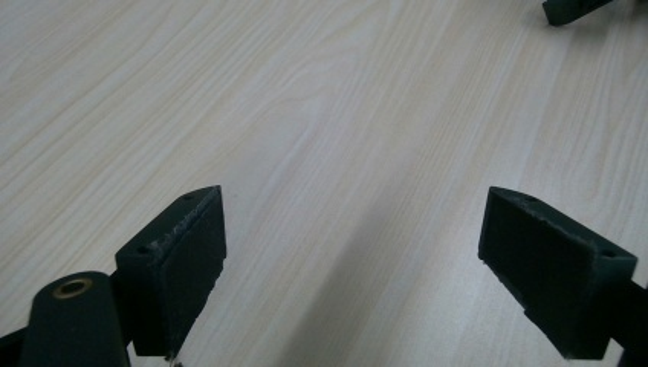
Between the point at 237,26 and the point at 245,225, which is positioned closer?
the point at 245,225

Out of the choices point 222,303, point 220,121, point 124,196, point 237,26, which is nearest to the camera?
point 222,303

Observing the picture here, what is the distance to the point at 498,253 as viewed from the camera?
0.09 metres

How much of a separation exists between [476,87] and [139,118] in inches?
8.51

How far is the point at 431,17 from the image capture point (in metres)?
0.24

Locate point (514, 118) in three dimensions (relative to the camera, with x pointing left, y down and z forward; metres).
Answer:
(-0.119, -0.041, 0.207)

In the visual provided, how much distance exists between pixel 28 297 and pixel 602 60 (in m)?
0.37

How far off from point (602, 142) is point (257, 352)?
22.8cm

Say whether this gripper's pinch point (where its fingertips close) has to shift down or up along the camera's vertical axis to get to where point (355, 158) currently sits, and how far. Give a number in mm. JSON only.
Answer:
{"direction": "up", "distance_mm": 22}

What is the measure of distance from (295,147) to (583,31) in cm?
22.3

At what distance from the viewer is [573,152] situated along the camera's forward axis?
19.5cm

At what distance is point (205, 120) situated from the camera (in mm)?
205

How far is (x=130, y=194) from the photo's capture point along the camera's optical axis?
0.607ft

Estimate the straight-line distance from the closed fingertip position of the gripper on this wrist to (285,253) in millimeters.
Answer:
71

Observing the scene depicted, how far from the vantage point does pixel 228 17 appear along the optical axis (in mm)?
243

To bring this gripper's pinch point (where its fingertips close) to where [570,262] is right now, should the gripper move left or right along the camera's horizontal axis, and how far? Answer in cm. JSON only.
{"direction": "right", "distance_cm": 4.2}

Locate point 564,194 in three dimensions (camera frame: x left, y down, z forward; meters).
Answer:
(-0.135, 0.006, 0.185)

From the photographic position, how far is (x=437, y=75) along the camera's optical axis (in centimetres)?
22.1

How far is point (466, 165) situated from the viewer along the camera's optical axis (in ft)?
0.63

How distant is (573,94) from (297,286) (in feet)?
0.70

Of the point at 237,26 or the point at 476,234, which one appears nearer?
the point at 476,234

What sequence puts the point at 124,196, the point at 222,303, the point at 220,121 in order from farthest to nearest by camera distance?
1. the point at 220,121
2. the point at 124,196
3. the point at 222,303

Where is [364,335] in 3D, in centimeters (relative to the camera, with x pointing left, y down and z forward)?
(-1.9, 7.2, 15.6)

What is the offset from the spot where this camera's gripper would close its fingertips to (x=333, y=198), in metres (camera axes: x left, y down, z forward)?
(0.004, 0.000, 0.070)

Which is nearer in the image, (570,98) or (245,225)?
(245,225)

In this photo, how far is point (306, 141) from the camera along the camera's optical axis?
0.20m
